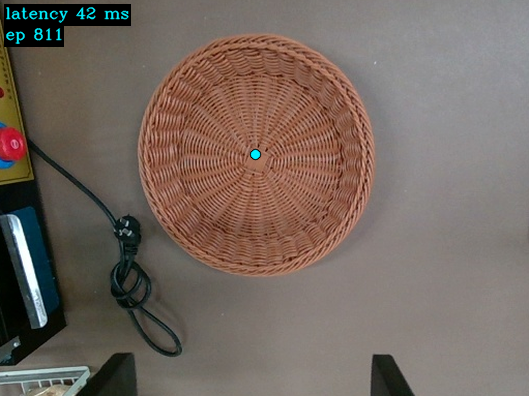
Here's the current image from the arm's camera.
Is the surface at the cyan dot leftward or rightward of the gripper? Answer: left
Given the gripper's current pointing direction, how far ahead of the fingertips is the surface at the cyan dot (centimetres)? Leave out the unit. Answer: 38.3
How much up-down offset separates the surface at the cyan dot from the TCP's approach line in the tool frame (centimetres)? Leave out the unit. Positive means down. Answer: -9.2
